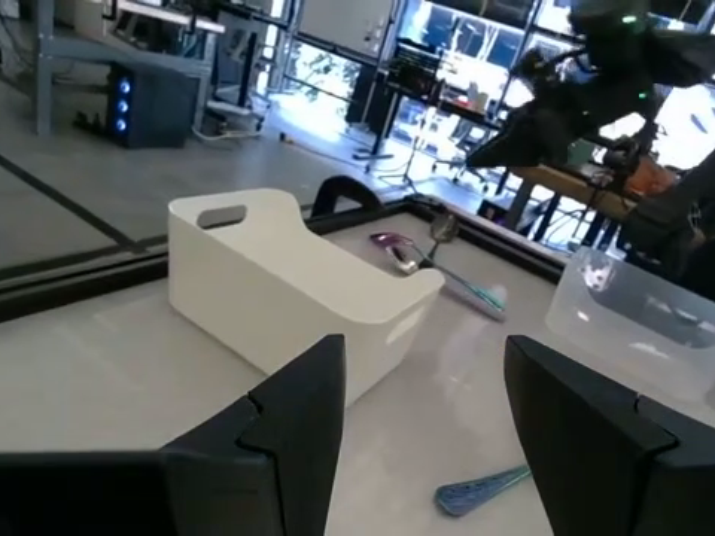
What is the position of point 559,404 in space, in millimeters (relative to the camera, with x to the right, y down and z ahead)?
(34, 23, 78)

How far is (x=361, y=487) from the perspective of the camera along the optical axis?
29.3 cm

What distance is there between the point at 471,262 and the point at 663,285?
0.247 m

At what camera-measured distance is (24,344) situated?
322 millimetres

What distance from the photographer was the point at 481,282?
2.078 feet

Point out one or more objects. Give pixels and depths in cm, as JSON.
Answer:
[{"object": "white bin", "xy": [291, 286], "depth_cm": 31.5}]

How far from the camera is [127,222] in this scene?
84.40 inches

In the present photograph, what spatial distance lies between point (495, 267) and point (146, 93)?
9.158 ft

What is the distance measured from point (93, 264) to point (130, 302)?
4.6 cm

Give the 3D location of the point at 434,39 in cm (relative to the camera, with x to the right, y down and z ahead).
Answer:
(58.9, -174.3, 365.6)

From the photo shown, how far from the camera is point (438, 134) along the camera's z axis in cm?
383.5

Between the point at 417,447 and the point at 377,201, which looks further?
the point at 377,201

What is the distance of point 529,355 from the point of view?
9.2 cm

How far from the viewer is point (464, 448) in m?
0.345

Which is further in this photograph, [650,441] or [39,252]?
[39,252]

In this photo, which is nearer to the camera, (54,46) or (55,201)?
(55,201)

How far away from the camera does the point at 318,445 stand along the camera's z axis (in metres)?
0.080

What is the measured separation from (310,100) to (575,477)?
4345mm
